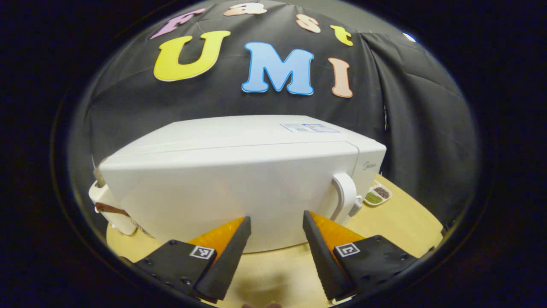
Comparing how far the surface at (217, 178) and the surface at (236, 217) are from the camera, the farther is the surface at (236, 217).
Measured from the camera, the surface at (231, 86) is 499 millimetres away.
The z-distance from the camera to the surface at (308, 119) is 331 millimetres.
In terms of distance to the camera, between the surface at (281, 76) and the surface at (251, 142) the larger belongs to the surface at (281, 76).
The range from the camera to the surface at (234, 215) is 143 millimetres.
